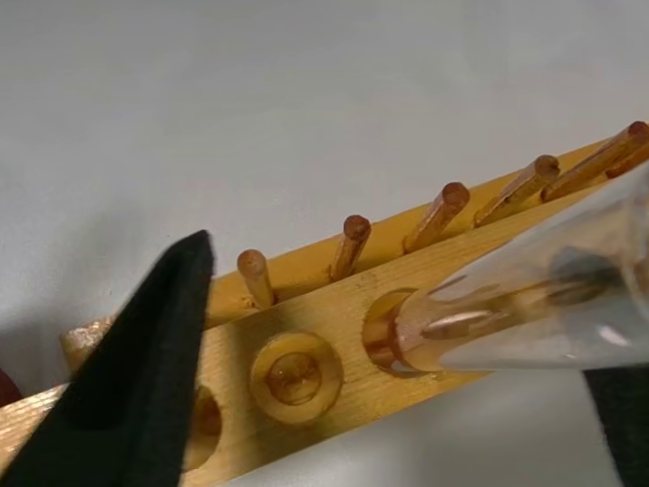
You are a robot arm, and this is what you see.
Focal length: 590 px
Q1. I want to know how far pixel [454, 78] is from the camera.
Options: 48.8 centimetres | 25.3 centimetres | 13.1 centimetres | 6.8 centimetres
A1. 25.3 centimetres

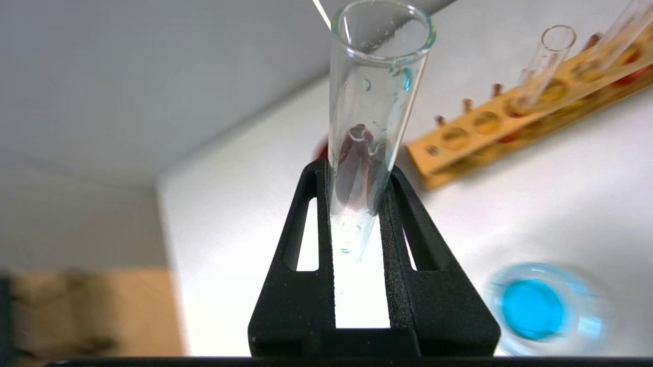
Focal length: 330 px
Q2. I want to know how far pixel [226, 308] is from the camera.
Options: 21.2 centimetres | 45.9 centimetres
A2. 45.9 centimetres

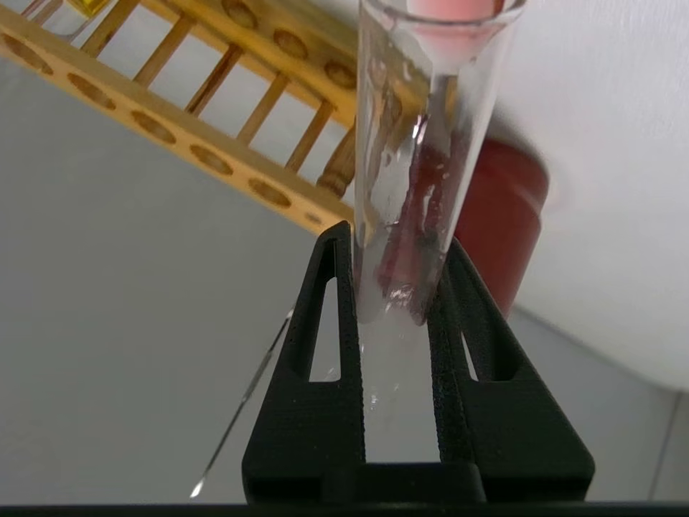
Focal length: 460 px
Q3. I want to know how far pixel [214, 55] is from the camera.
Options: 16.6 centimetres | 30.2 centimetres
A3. 30.2 centimetres

